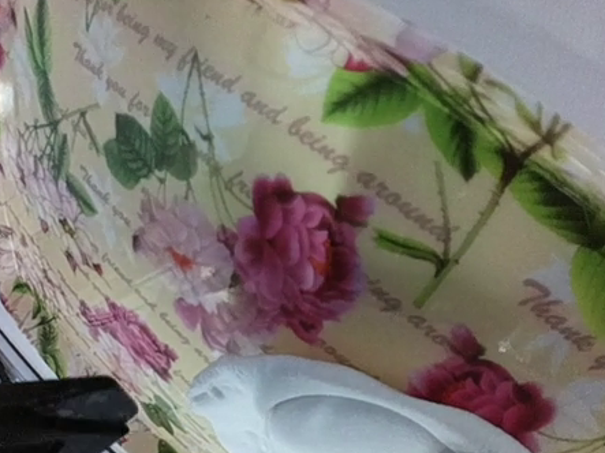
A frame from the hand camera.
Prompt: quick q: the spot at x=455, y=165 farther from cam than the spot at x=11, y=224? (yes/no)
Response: No.

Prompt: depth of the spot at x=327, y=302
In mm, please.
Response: About 89 millimeters.

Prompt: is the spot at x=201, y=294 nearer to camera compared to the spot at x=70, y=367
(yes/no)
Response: Yes.

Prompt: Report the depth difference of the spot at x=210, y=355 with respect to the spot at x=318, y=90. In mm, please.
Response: 51 millimeters farther.

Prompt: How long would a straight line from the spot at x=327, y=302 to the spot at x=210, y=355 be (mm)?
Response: 50 millimeters

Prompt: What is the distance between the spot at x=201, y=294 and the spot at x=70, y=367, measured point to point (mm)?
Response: It comes to 145 millimeters.

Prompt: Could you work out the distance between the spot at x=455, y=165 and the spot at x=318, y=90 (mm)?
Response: About 24 millimeters apart.

